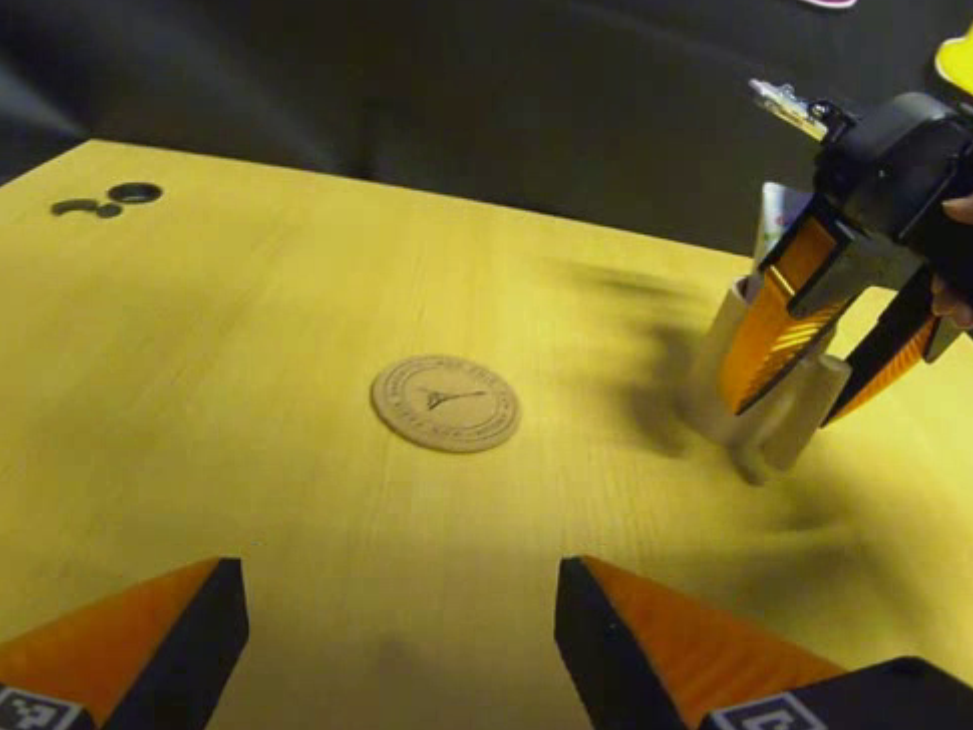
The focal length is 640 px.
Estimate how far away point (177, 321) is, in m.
0.399
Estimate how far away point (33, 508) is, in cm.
24.6
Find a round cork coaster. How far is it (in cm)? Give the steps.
Position in the image: (442, 396)
Endpoints: (371, 391), (518, 415)
Apparent size = sqrt((518 - 371)**2 + (415 - 391)**2) = 149 px
Physical size ~ 8.8 cm
Depth = focal length * physical size / apparent size = 640 * 8.8 / 149 = 37.8 cm
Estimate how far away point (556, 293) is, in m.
0.515
